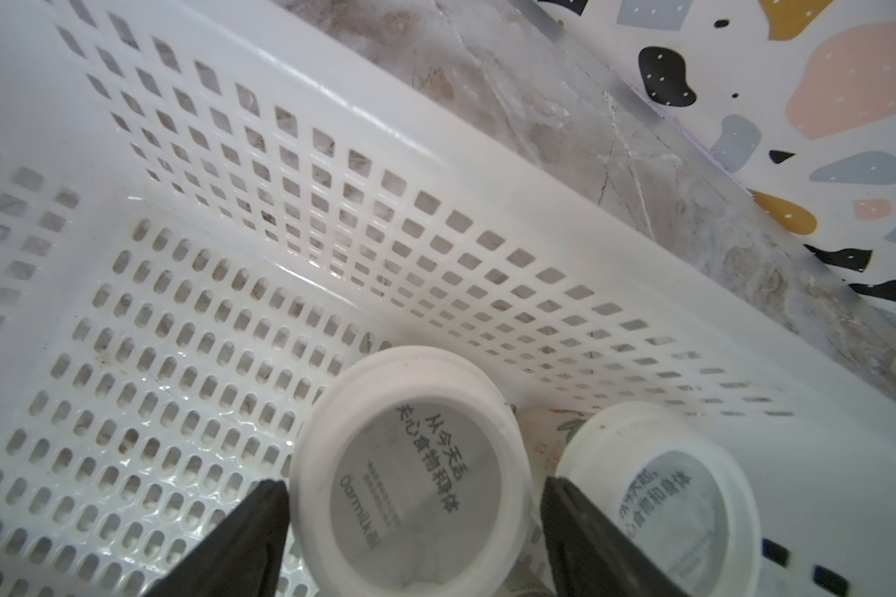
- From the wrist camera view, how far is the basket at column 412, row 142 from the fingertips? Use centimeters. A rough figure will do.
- ~9 cm
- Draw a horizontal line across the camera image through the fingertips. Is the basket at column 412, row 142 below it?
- no
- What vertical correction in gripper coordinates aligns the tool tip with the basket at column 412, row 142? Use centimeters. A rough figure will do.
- up by 8 cm
